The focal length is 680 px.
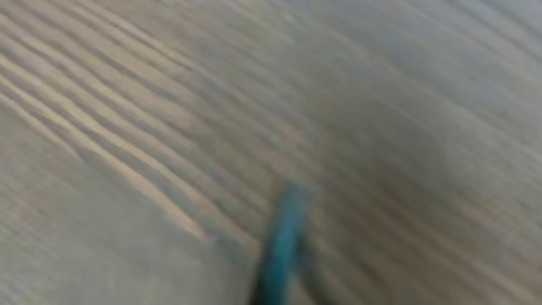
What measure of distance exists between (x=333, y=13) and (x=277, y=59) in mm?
45

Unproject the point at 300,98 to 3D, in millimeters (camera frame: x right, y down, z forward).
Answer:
(14, -27, 360)

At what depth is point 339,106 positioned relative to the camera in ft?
1.186

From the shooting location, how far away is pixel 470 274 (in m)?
0.330

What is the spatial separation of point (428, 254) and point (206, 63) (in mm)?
148

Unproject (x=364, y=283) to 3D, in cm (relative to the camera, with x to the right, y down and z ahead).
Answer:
(4.3, 6.2, 31.8)

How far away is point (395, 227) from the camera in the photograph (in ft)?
1.099

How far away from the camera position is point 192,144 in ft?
1.106

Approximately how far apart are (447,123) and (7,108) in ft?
0.739

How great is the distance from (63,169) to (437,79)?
0.202 metres

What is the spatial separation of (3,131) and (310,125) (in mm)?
154

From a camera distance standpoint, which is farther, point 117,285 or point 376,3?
point 376,3

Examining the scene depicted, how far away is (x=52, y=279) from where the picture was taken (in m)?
0.294

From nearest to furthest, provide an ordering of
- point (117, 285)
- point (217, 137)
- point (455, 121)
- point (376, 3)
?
point (117, 285) → point (217, 137) → point (455, 121) → point (376, 3)

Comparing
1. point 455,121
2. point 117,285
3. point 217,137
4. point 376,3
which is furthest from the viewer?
point 376,3

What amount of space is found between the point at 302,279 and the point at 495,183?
0.115 meters

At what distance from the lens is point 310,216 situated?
0.330 m

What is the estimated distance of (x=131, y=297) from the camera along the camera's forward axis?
0.296 meters

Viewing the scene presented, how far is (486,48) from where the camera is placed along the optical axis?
15.52 inches

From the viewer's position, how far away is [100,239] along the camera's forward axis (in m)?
0.307

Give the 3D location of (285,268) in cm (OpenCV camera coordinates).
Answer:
(0.6, 5.5, 31.5)

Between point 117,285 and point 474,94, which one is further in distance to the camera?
point 474,94

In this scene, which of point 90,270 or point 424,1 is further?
point 424,1
